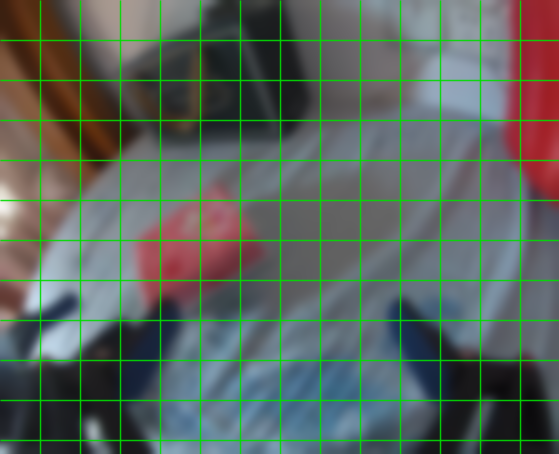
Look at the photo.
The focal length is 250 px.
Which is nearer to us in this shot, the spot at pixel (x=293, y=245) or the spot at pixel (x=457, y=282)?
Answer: spot at pixel (x=457, y=282)
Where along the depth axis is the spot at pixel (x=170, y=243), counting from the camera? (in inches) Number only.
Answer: 8.3
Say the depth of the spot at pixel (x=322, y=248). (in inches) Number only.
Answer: 8.9
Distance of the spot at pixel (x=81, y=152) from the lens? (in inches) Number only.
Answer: 20.0
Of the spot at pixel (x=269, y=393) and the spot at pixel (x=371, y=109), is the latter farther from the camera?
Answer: yes
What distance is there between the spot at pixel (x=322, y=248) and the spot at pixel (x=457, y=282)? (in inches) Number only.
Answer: 5.0
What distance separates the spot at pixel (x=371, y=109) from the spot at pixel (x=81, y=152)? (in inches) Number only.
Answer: 27.8
